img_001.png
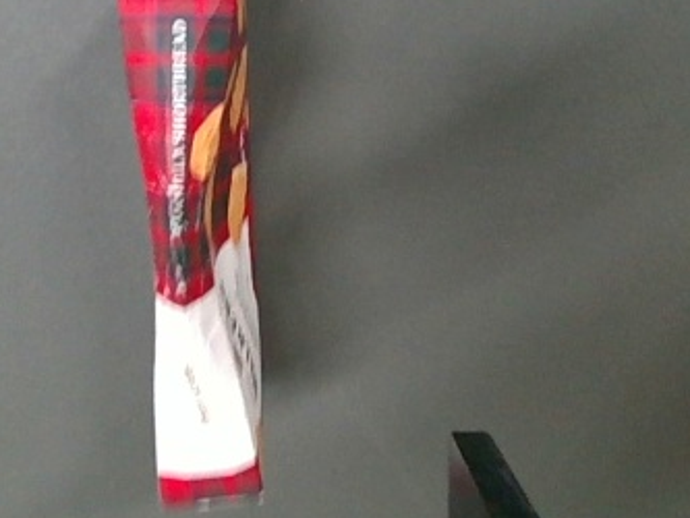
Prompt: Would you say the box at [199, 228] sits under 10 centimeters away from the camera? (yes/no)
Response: No

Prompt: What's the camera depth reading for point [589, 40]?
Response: 38.4 centimeters

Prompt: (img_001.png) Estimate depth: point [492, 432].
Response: 44.9 centimeters

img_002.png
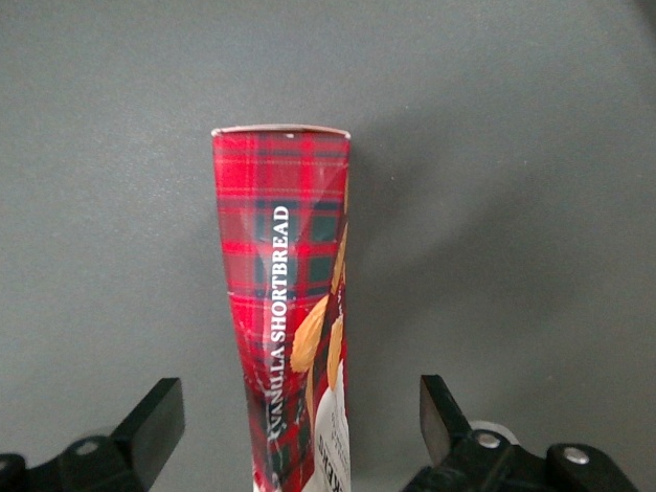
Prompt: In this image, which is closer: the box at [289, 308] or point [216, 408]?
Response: The box at [289, 308]

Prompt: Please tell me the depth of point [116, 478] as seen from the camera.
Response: 8.5 centimeters

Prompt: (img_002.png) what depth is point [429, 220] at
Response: 22.7 centimeters

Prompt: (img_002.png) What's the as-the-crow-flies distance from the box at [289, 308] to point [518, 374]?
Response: 19.0 centimeters

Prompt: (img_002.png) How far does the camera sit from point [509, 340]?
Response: 24.2 centimeters

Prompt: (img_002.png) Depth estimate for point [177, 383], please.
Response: 14.5 centimeters

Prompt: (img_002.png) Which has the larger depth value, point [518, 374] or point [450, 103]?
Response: Point [518, 374]

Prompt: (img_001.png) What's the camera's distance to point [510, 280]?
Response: 42.0 centimeters

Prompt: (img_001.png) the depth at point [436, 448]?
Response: 44.7 centimeters

